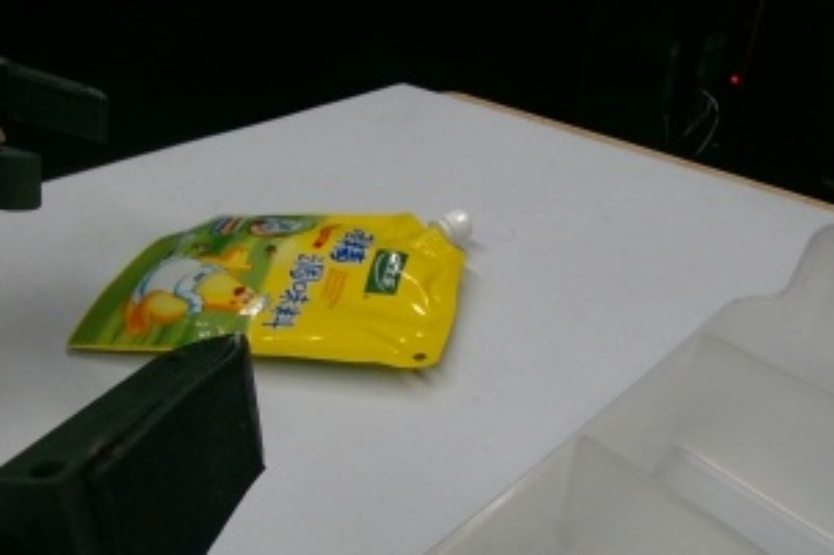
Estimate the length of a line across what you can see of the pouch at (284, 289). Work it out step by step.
True size ~ 20.7 cm
Edges: (106, 289), (459, 289)
Apparent size = 459 - 106 = 353 px
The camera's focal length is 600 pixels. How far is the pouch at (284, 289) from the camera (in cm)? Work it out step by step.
Depth = focal length * true size / apparent size = 600 * 20.7 / 353 = 35.2 cm
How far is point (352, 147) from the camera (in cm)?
54.3
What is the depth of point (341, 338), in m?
0.303
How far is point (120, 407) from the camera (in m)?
0.066
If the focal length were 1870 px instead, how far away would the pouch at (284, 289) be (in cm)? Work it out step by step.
Depth = focal length * true size / apparent size = 1870 * 20.7 / 353 = 109.7 cm
